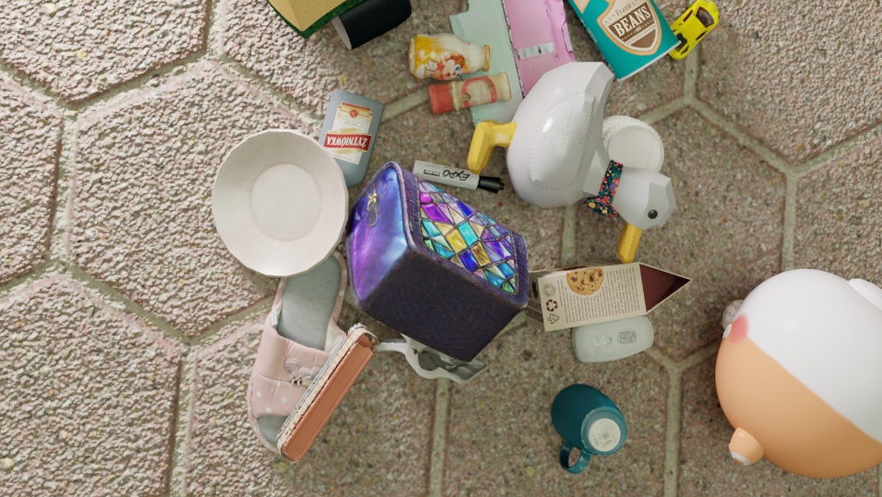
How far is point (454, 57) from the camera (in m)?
1.091
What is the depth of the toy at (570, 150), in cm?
108.0
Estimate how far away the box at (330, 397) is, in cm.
104.2
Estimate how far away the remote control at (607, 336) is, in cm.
116.4
